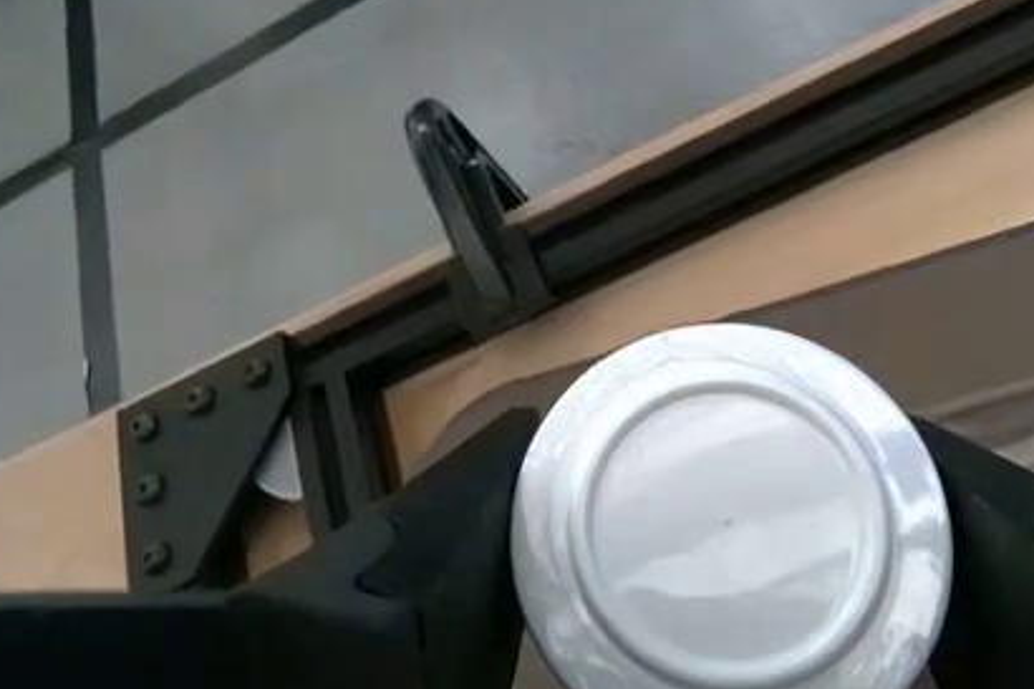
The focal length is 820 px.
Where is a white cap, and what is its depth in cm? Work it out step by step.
Position in the image: (735, 518)
Edges: (513, 537), (949, 537)
Apparent size = 949 - 513 = 436 px
True size ≈ 4.4 cm
Distance from the camera = focal length · true size / apparent size = 820 · 4.4 / 436 = 8.3 cm
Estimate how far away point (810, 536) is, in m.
0.080
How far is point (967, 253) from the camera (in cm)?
20.8
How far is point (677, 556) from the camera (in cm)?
8.1
